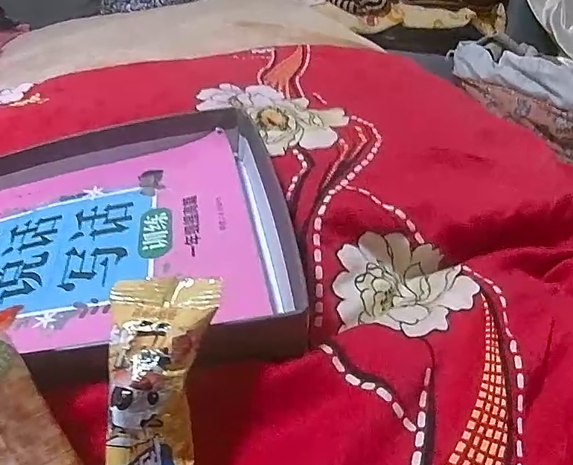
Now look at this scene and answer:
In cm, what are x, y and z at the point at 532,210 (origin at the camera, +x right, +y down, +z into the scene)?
(15.5, -2.3, 25.9)

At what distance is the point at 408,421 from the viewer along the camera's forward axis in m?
0.158

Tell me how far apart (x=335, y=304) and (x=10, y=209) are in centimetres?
25.2

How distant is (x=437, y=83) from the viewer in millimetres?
499

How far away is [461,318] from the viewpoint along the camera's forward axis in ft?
0.660

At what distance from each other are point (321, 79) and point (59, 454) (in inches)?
19.06

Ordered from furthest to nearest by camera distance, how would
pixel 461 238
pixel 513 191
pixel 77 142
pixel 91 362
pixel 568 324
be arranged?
1. pixel 77 142
2. pixel 513 191
3. pixel 461 238
4. pixel 568 324
5. pixel 91 362

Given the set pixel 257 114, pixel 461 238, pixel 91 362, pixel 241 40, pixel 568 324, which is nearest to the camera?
pixel 91 362

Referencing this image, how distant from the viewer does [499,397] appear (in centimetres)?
16.1

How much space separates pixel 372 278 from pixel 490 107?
129.5 centimetres

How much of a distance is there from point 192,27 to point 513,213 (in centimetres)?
90.3

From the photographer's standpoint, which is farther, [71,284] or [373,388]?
[71,284]

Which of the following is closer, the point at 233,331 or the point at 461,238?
the point at 233,331

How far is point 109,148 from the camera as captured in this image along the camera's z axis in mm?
342

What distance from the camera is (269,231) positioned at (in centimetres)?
24.6

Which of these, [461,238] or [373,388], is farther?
[461,238]

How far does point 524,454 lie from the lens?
0.145 m

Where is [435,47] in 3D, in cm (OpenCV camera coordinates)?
(56.1, -69.3, 151.2)

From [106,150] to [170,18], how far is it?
1.005 metres

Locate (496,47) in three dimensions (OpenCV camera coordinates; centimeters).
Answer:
(73.9, -66.8, 136.8)

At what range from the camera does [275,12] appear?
1.064m

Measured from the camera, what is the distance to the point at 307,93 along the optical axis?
1.602 feet
